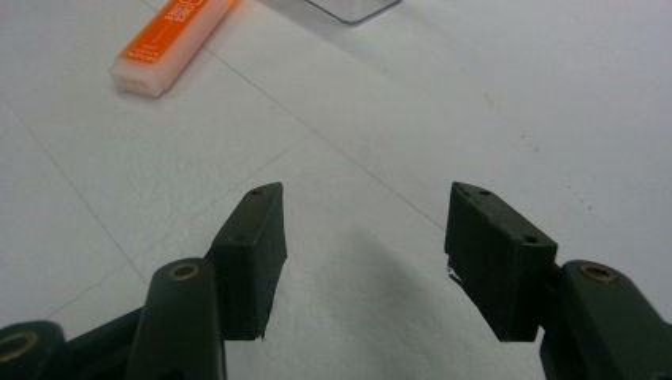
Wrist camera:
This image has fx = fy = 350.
Q: Please tell me the depth of the spot at pixel <595, 200> as seen from the camera.
Options: 15.4 centimeters | 31.6 centimeters | 7.6 centimeters
A: 15.4 centimeters
Q: Nearer to camera: the spot at pixel <647, 98>, or the spot at pixel <72, 197>?
Options: the spot at pixel <72, 197> | the spot at pixel <647, 98>
A: the spot at pixel <72, 197>
Q: Which one's nearer, the spot at pixel <471, 21> or the spot at pixel <57, 136>?
Options: the spot at pixel <471, 21> | the spot at pixel <57, 136>
A: the spot at pixel <57, 136>
Q: How much is the distance from the spot at pixel <72, 197> to the spot at pixel <160, 27>?
Options: 4.6 centimeters | 9.4 centimeters
A: 9.4 centimeters
Q: distance camera the spot at pixel <235, 68>
Options: 18.5 centimeters | 39.5 centimeters | 4.1 centimeters | 8.7 centimeters
A: 18.5 centimeters
